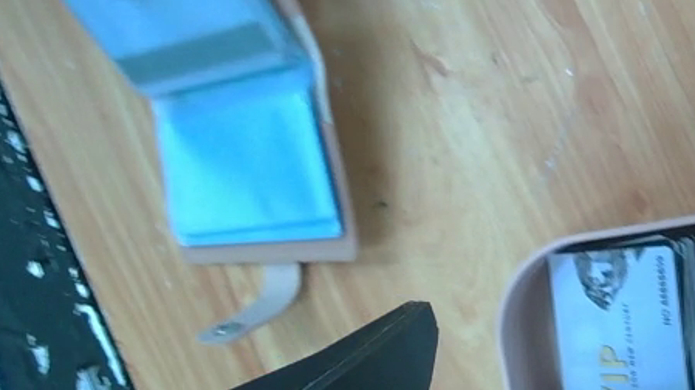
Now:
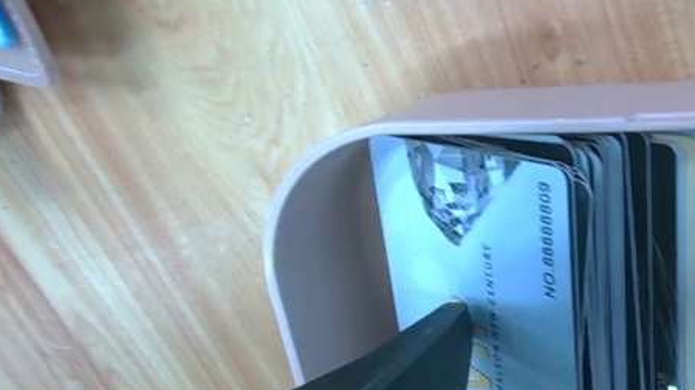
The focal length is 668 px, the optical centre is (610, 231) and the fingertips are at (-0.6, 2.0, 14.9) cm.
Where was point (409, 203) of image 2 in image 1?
[574, 291]
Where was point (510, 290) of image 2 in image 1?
[641, 329]
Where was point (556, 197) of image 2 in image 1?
[667, 263]
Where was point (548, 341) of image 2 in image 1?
[667, 357]
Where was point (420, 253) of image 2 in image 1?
[581, 322]
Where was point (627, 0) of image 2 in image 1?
[682, 176]
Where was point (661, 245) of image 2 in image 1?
out of view
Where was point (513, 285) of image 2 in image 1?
[643, 325]
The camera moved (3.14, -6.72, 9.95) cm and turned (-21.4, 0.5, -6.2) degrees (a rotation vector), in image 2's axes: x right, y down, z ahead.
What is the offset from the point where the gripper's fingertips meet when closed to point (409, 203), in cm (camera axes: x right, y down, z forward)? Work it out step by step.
Match in image 1: (574, 291)
Lens distortion: small
Without the rotation = (574, 291) rotated by (21.4, -0.5, 6.2) degrees = (574, 32)
Disparity in y = 32 - 203 = -171 px
Pixels from centre = 32 - 231 = -199 px
Depth = (focal length * move down - pixels from centre * move ahead) / disparity = (668 * (-6.72) - (-199) * 9.95) / (-171) = (-4488.96 - (-1980.05)) / (-171) = -2508.91 / (-171) = 14.7 cm
Right of the camera = (x - centre x) * depth / focal length = (409 - 610) * 14.7 / 668 = -4.4 cm
Down from the camera = (y - centre y) * depth / focal length = (203 - 231) * 14.7 / 668 = -0.6 cm
From the fingertips = (right, down, depth) - fingertips = (-4.4, -0.6, 14.7) - (-0.6, 2.0, 14.9) = (-3.8, -2.6, -0.2) cm
Between the fingers? no
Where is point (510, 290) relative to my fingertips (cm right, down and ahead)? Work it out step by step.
Match in image 1: (641, 329)
Lens distortion: small
Without the rotation = (641, 329) rotated by (21.4, -0.5, 6.2) degrees = (638, 79)
Disparity in y = 79 - 290 = -211 px
Pixels from centre = 79 - 231 = -152 px
Depth = (focal length * move down - pixels from centre * move ahead) / disparity = (668 * (-6.72) - (-152) * 9.95) / (-211) = (-4488.96 - (-1512.4)) / (-211) = -2976.56 / (-211) = 14.1 cm
Right of the camera = (x - centre x) * depth / focal length = (510 - 610) * 14.1 / 668 = -2.1 cm
Down from the camera = (y - centre y) * depth / focal length = (290 - 231) * 14.1 / 668 = 1.2 cm
From the fingertips = (right, down, depth) - fingertips = (-2.1, 1.2, 14.1) - (-0.6, 2.0, 14.9) = (-1.5, -0.8, -0.8) cm
Between the fingers? maybe
